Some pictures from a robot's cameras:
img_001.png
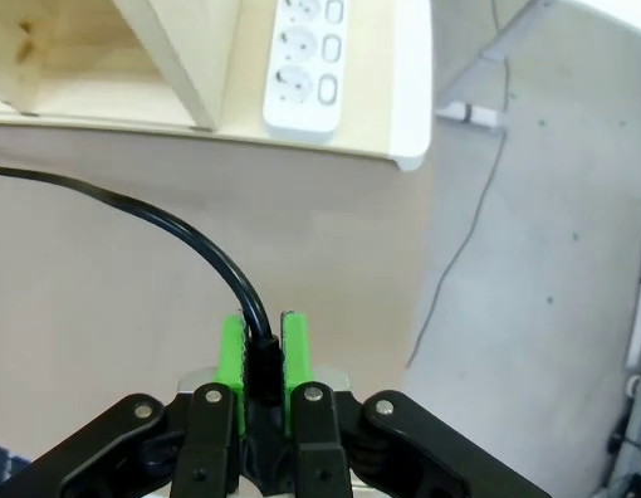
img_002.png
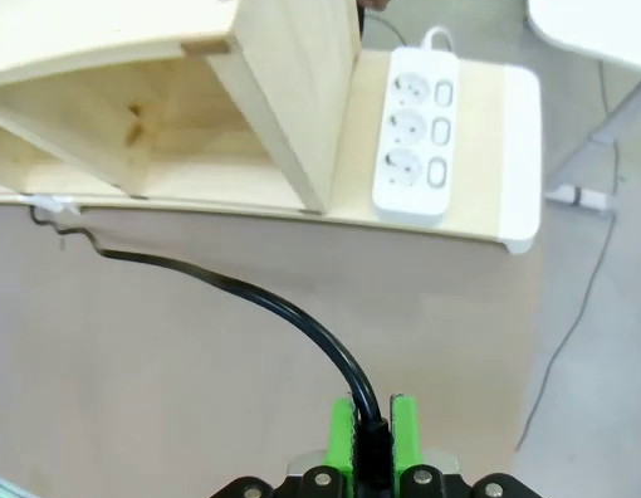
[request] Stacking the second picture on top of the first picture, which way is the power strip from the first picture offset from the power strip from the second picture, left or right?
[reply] left
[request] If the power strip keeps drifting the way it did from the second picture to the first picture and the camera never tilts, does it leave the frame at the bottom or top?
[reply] top
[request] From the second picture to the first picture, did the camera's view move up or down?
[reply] down
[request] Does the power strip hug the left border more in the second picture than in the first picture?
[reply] no
